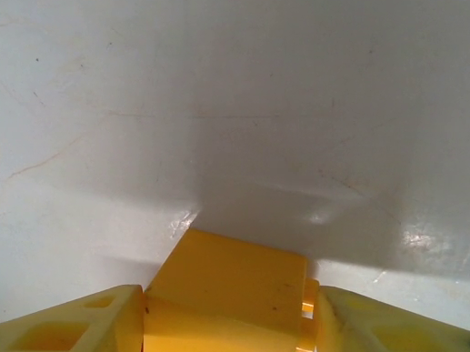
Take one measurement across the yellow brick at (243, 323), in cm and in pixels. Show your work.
Physical span ≈ 3.8 cm
Endpoints: (145, 300), (299, 337)
Span in the image = √((299 − 145)² + (337 − 300)²) = 158 px
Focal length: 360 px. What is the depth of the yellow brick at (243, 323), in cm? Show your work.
Distance from the camera = focal length × physical span ÷ span in the image = 360 × 3.8 ÷ 158 = 8.7 cm
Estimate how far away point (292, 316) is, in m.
0.086
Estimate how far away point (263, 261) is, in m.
0.104
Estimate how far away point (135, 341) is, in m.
0.086
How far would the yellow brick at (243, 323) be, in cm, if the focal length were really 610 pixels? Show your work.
Distance from the camera = focal length × physical span ÷ span in the image = 610 × 3.8 ÷ 158 = 14.7 cm
